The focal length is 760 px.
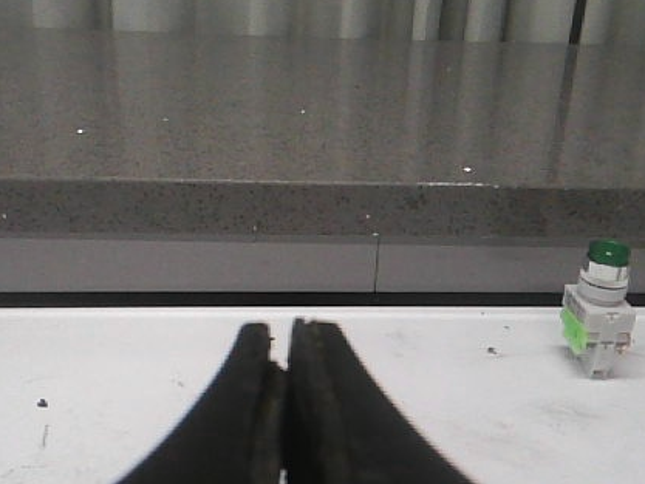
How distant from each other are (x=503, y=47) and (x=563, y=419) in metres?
0.754

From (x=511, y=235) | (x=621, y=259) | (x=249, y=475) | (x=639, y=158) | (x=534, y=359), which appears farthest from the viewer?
(x=639, y=158)

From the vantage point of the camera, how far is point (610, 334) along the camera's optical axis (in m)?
0.472

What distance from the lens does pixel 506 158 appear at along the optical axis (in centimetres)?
58.1

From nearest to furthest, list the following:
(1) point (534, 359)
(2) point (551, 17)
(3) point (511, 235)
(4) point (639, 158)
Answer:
(1) point (534, 359), (3) point (511, 235), (4) point (639, 158), (2) point (551, 17)

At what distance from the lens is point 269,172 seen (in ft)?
1.722

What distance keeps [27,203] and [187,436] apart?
0.454 m

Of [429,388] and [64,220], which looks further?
[64,220]

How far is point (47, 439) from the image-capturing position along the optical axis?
1.328 ft

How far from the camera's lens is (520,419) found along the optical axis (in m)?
0.445

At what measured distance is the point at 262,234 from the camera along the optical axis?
0.528m

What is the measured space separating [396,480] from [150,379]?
0.404m

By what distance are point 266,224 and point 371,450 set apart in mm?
444

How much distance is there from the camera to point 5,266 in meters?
0.525

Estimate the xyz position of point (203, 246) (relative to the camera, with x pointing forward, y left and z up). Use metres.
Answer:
(0.533, 0.084, -0.003)

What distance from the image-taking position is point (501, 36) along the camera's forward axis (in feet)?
3.815

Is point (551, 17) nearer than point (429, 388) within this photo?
No

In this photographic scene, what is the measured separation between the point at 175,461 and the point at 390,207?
0.452m

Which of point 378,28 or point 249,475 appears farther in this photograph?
point 378,28

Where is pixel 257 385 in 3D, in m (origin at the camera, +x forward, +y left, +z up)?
(0.100, 0.009, -0.019)

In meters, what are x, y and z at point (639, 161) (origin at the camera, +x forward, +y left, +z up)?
(0.587, -0.240, 0.062)

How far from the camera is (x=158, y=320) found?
52.3cm

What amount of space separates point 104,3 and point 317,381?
43.77 inches
